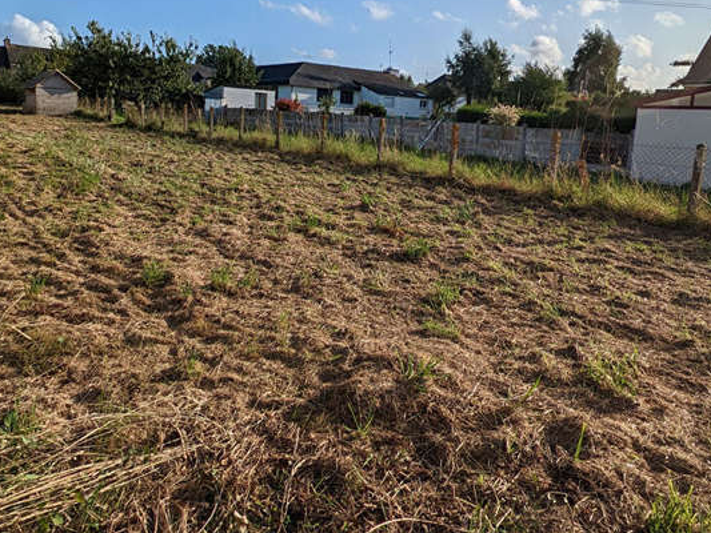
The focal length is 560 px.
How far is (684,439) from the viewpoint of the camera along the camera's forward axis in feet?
9.42

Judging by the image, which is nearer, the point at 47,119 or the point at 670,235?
the point at 670,235

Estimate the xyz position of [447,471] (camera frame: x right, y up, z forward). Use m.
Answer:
(0.36, -0.81, 2.47)

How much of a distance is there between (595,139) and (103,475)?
49.5 ft

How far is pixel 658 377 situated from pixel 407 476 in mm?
1870

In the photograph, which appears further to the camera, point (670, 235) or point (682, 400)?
point (670, 235)

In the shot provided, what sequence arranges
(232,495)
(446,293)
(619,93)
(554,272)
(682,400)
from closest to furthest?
1. (232,495)
2. (682,400)
3. (446,293)
4. (554,272)
5. (619,93)

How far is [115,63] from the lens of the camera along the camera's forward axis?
2208 centimetres

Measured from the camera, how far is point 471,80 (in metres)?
39.1

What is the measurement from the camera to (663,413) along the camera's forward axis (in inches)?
121

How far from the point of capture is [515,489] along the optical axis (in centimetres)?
239

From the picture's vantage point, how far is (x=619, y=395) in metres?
3.20

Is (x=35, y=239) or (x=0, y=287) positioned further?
(x=35, y=239)

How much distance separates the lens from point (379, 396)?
290 centimetres

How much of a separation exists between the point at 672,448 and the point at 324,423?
1571 millimetres

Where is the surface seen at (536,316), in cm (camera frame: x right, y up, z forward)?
(129, -31, 425)

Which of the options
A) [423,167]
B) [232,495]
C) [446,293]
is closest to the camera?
[232,495]

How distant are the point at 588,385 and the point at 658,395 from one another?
0.35 m

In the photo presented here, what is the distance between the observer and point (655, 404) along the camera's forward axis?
124 inches

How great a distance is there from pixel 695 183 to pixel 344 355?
6.35 meters

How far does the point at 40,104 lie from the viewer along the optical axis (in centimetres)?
2282

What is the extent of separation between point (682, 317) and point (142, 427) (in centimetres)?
392

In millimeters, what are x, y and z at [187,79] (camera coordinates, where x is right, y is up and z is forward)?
(-7625, 8526, 23760)
